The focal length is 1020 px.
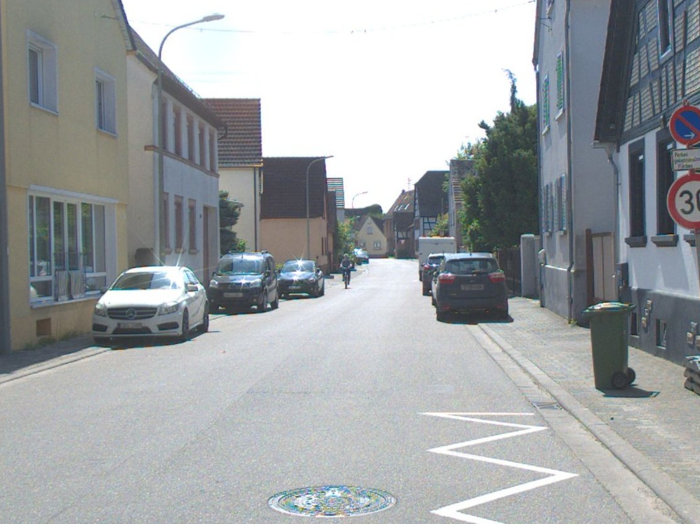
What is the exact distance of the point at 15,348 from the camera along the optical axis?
18976 millimetres

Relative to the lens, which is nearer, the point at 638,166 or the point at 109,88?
the point at 638,166

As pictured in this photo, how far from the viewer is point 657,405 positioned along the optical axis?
1020 cm

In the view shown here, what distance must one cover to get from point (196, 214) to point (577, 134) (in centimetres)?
1716

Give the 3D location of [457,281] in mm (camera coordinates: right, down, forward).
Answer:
(2640, 458, 24909)

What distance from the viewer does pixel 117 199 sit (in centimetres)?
2530

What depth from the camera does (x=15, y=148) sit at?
1903cm

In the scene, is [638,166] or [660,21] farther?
[638,166]

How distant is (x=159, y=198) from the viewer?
29541mm

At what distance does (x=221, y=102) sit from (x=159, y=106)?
1327 inches

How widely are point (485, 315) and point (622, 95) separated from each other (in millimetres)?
10678

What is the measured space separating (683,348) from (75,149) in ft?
46.6

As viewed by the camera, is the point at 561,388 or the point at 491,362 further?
the point at 491,362

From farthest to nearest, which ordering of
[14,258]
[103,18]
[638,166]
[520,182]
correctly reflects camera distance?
[520,182]
[103,18]
[14,258]
[638,166]

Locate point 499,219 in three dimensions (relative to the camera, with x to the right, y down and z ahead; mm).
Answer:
(5635, -1524, 38242)

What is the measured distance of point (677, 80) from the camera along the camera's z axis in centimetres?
1337

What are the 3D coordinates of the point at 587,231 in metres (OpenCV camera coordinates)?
(5.00, -0.61, 21.32)

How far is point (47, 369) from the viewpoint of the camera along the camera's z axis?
52.2 feet

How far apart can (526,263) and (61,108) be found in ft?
58.3

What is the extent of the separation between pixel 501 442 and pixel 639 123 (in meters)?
8.69

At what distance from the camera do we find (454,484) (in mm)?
6845

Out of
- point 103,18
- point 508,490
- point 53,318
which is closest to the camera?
point 508,490

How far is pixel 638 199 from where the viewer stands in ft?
53.4
